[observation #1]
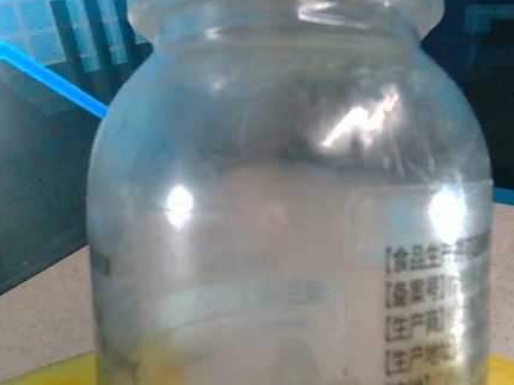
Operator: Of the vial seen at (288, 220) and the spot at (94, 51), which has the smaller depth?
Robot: The vial seen at (288, 220)
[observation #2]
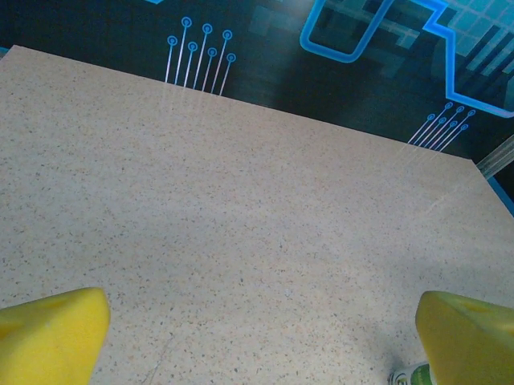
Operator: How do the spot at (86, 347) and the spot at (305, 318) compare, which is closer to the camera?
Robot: The spot at (86, 347)
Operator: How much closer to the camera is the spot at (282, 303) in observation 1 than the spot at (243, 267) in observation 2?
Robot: 14.6 inches
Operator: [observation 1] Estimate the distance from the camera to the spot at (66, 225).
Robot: ~23.3 inches
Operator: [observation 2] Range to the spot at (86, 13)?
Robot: ~20.3 inches
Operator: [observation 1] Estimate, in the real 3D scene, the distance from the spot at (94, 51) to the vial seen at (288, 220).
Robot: ~23.8 inches
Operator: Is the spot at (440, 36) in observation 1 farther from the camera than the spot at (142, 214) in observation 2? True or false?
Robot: True
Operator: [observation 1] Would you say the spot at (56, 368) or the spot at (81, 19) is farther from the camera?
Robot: The spot at (81, 19)
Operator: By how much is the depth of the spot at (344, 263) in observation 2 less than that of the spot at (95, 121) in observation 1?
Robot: 4.7 inches
